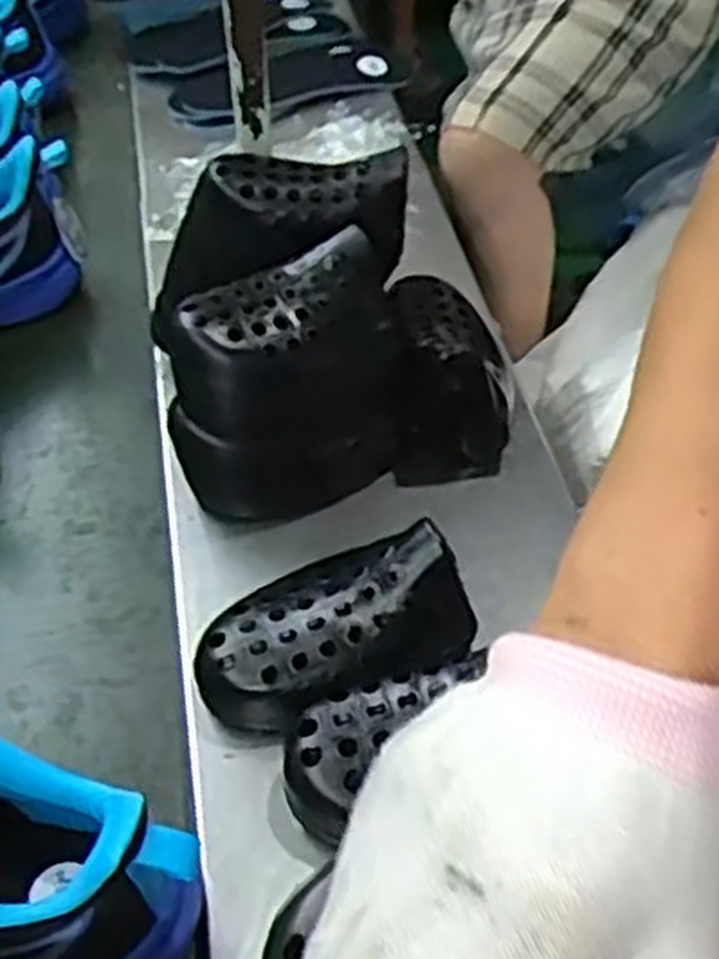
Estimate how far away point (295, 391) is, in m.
0.578
